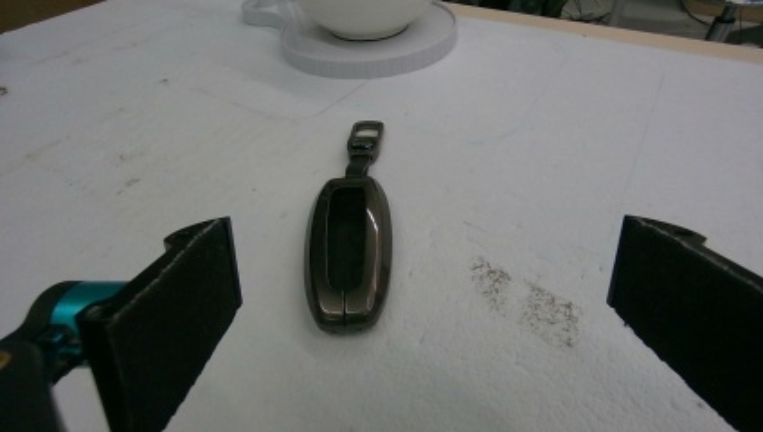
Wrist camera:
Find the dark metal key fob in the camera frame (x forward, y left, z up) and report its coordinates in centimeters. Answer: (18.7, 1.6, -1.4)
